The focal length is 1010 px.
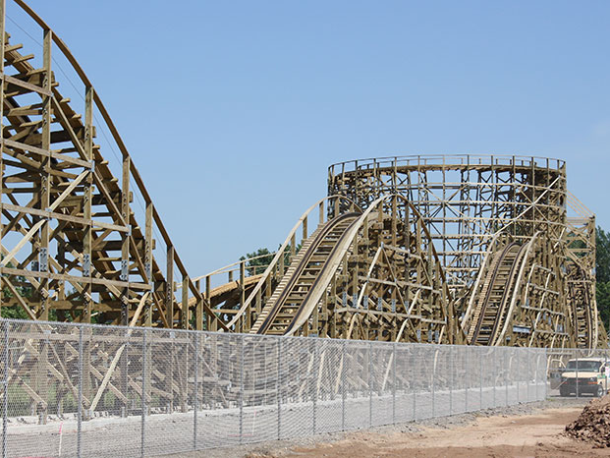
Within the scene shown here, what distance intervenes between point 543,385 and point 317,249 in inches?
424

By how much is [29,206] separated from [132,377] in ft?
18.9

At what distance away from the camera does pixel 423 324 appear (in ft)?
122

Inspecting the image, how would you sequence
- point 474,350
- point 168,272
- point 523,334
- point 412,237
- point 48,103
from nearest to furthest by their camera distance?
point 48,103 → point 168,272 → point 474,350 → point 412,237 → point 523,334

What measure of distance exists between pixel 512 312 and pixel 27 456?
106ft

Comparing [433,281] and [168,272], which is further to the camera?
[433,281]

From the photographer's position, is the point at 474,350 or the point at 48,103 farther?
the point at 474,350

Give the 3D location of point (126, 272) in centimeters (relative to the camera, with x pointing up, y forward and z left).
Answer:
(-97, 2236, 395)

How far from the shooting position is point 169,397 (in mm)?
17062

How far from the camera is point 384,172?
5853 centimetres

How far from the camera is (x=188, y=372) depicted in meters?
17.0

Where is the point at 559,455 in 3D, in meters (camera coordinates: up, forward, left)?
(-4.17, 18.69, -4.68)

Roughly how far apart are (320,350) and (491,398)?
40.5 feet

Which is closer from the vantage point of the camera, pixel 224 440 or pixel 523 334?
pixel 224 440

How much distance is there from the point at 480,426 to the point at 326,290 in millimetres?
5852

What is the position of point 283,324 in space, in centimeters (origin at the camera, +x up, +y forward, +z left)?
(-269, 2845, 61)

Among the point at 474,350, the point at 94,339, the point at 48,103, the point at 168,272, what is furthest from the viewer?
the point at 474,350

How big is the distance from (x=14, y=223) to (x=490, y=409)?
17493mm

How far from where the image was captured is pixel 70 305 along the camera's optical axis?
70.0 ft

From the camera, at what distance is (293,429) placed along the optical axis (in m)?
19.7

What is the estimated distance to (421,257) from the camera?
3697 centimetres

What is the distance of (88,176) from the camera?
21.5 m

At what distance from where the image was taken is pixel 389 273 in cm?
3433
